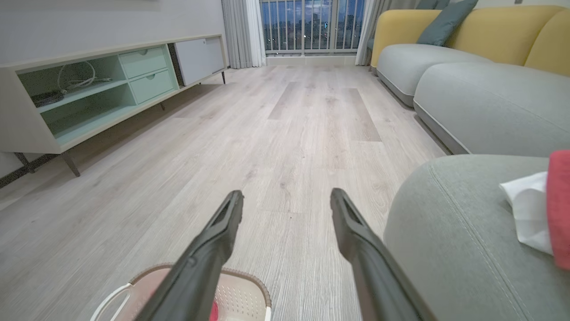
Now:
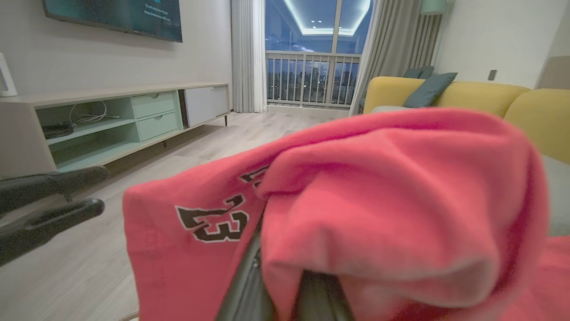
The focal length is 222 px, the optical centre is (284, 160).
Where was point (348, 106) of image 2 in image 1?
[355, 50]
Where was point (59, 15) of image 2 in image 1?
out of view
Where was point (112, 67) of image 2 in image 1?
[91, 23]
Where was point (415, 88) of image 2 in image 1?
[431, 20]
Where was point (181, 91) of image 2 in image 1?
[170, 45]
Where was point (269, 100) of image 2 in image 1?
[267, 52]
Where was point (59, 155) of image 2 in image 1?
[55, 126]
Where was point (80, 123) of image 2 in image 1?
[70, 89]
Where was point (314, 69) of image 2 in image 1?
[314, 15]
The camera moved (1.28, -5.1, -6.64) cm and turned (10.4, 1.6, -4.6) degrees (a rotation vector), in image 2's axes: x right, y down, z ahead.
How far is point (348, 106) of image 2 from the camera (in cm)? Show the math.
Match in image 1: (355, 50)
Lens distortion: small
Without the rotation = (355, 50) rotated by (-10.4, -1.6, 4.6) degrees = (350, 102)
Shift in y = 102 - 106 = -4 px, too small to triangulate
Estimated depth ~ 417.8 cm
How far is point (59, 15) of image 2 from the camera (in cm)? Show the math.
Match in image 1: out of view, so can't triangulate
Estimated depth ~ 109.8 cm
